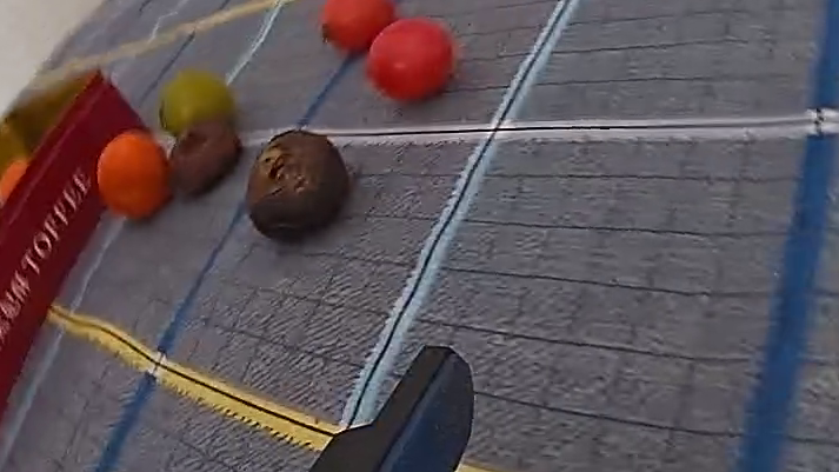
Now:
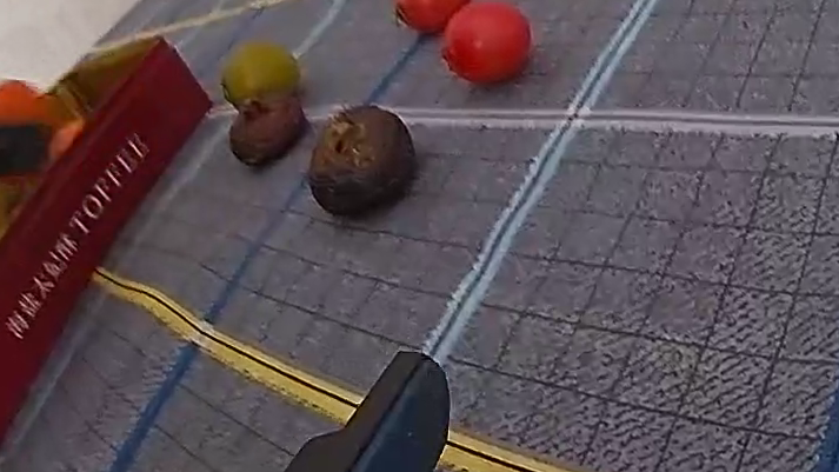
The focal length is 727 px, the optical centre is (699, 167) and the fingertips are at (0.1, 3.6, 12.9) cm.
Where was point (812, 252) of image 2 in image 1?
[727, 252]
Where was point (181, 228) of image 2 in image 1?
[129, 262]
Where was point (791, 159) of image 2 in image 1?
[705, 162]
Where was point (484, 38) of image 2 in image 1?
[408, 55]
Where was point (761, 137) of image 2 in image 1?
[677, 141]
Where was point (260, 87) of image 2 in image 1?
[196, 116]
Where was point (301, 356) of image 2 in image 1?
[251, 380]
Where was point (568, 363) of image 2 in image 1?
[501, 372]
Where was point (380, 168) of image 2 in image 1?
[314, 191]
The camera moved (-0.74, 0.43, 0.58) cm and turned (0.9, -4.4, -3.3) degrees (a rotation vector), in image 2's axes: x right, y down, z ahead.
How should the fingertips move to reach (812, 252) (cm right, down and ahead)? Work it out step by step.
In image 1: (727, 252)
Lens distortion: small
Corrected for the turn = (727, 252) rotated by (-0.9, 4.4, 3.3) degrees = (778, 267)
Shift in x = 778 − 812 = -34 px
Pixels from centre = 778 − 699 = 79 px
Depth = (focal length × move right − pixels from centre × move ahead) / shift = (727 × (-0.74) − 79 × 0.58) / (-34) = (-537.98 − 45.82) / (-34) = -583.8 / (-34) = 17.2 cm
Right of the camera = (x − centre x) × depth / focal length = (812 − 699) × 17.2 / 727 = 2.7 cm
Down from the camera = (y − centre y) × depth / focal length = (252 − 167) × 17.2 / 727 = 2.0 cm
From the fingertips = (right, down, depth) − fingertips = (2.7, 2.0, 17.2) − (0.1, 3.6, 12.9) = (2.6, -1.6, 4.3) cm
Would closing now pinch that exact spot? no
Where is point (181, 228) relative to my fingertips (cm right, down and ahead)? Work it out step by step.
In image 1: (129, 262)
Lens distortion: too large to triangulate
Estimated depth ≈ 25.2 cm
Right of the camera ≈ -22.2 cm
Down from the camera ≈ 2.6 cm
From the fingertips = (right, down, depth) − fingertips = (-22.2, 2.6, 25.2) − (0.1, 3.6, 12.9) = (-22.3, -1.0, 12.3) cm
Would closing now pinch that exact spot? no
